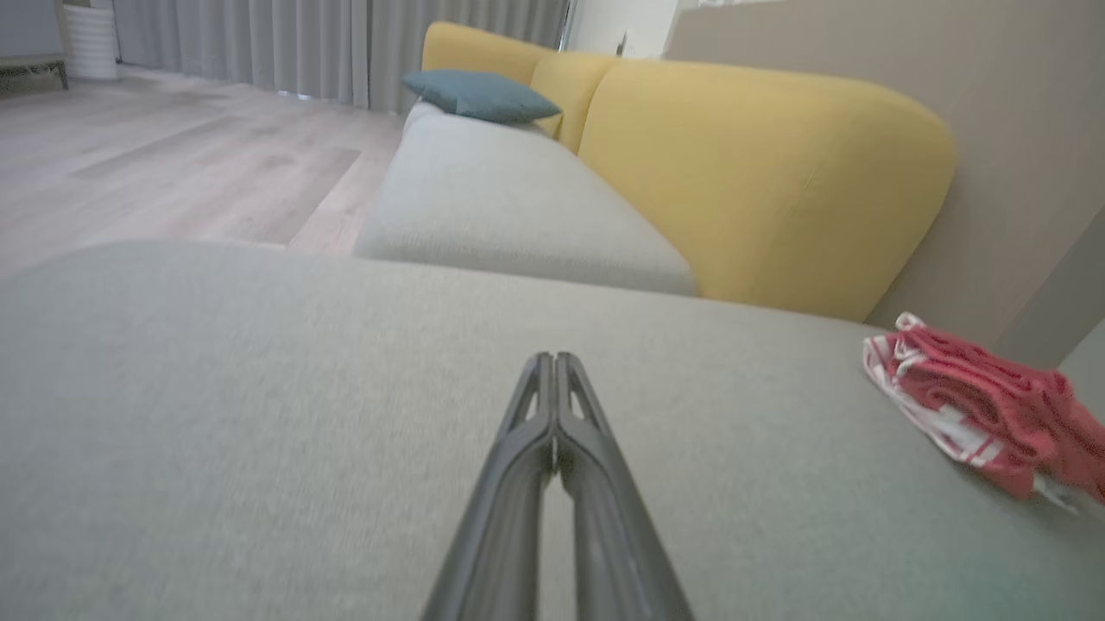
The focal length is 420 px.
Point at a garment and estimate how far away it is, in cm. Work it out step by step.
Position in the image: (985, 406)
Edges: (968, 465), (1009, 360)
Size in pixels = sqrt((1009 - 968)^2 + (465 - 360)^2) = 113 px
True size: about 8.9 cm
Depth = focal length * true size / size in pixels = 420 * 8.9 / 113 = 33.1 cm
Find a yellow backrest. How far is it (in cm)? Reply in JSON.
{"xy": [759, 172], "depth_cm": 68.0}
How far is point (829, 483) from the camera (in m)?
0.282
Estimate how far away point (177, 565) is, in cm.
16.2
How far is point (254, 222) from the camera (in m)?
1.214
